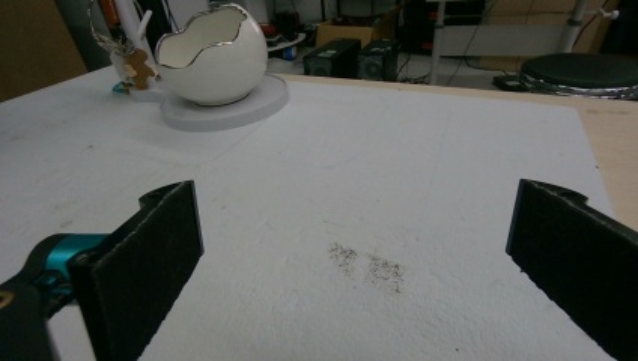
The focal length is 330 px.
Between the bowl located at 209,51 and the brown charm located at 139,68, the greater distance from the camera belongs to the brown charm.
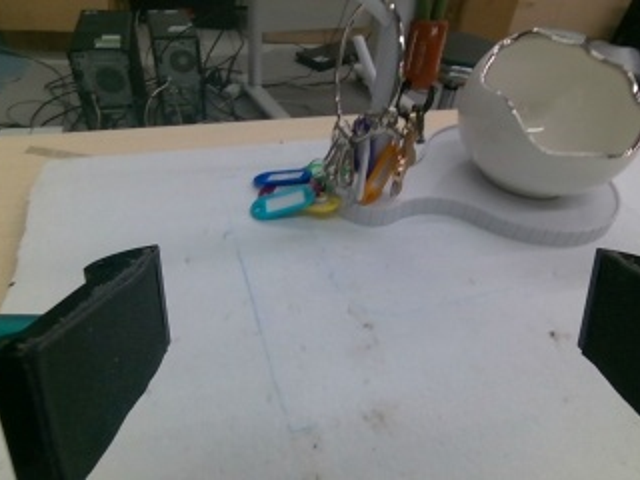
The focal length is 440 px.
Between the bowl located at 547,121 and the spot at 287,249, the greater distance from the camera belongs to the bowl located at 547,121.
